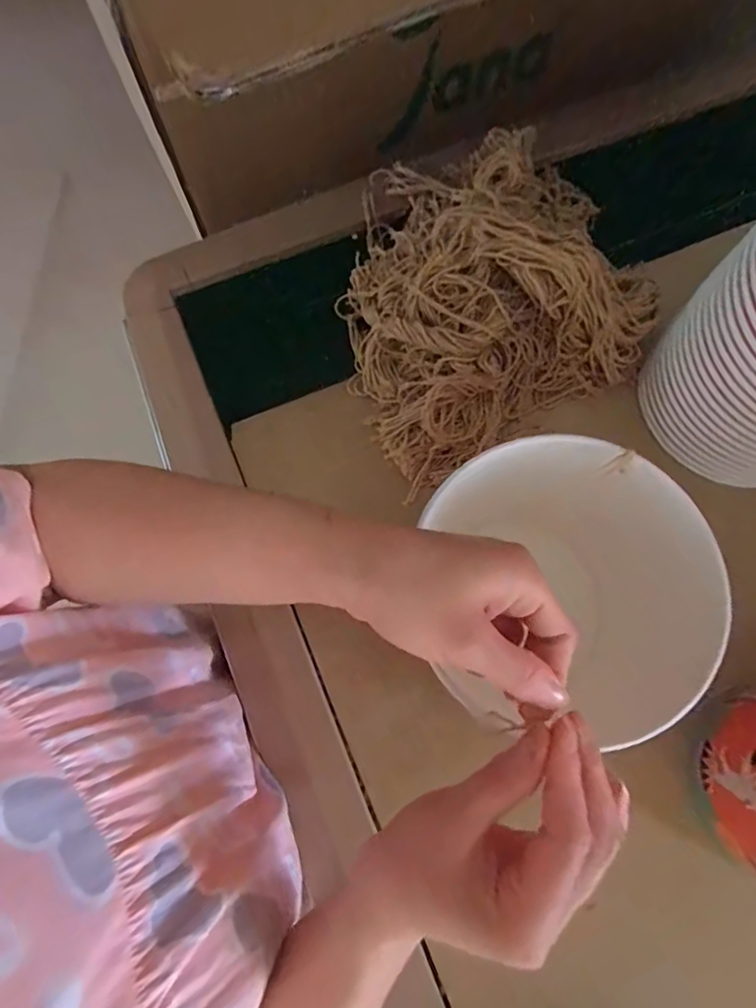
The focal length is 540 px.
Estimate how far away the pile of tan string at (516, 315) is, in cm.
43.0
